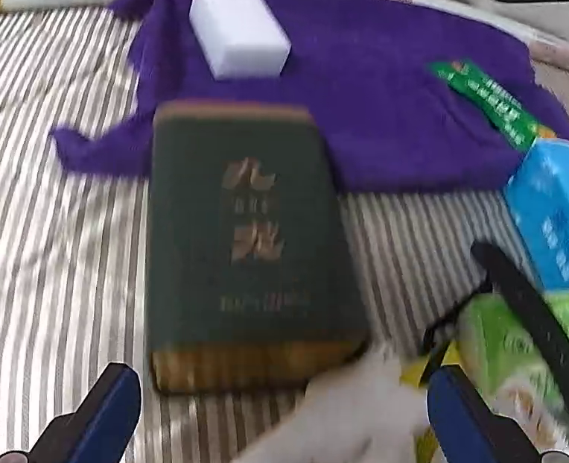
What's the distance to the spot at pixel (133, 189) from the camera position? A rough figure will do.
Roughly 25 cm from the viewpoint.
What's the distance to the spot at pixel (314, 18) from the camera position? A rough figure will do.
Roughly 37 cm from the viewpoint.
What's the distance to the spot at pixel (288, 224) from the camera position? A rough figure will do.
Roughly 17 cm from the viewpoint.
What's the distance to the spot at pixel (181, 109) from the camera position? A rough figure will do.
Roughly 20 cm from the viewpoint.
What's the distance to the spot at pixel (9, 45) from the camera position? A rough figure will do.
Roughly 31 cm from the viewpoint.
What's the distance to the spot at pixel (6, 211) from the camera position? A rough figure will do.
Roughly 22 cm from the viewpoint.
